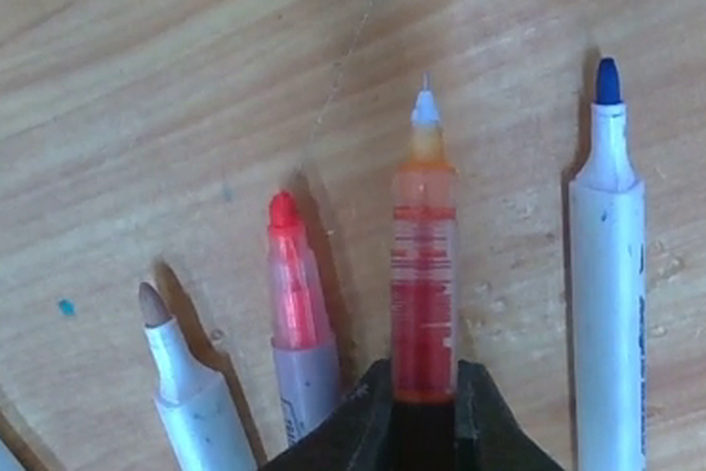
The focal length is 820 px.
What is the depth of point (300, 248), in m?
0.14
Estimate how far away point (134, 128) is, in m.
0.13
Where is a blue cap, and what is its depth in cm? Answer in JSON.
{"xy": [609, 94], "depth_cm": 13.0}
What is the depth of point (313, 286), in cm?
14.2
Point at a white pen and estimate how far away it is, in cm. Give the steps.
Position in the image: (199, 412)
Endpoints: (156, 400), (220, 374)
Apparent span = sqrt((220 - 156)^2 + (400 - 374)^2) = 69 px
Actual span: about 1.2 cm
Distance = focal length * actual span / apparent span = 820 * 1.2 / 69 = 14.3 cm
